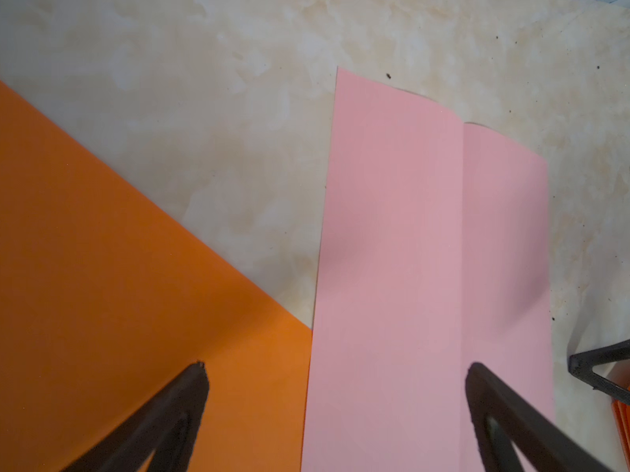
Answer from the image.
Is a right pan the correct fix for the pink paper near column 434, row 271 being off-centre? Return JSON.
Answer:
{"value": "yes"}
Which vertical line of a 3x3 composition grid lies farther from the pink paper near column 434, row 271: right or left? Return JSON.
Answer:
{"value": "left"}
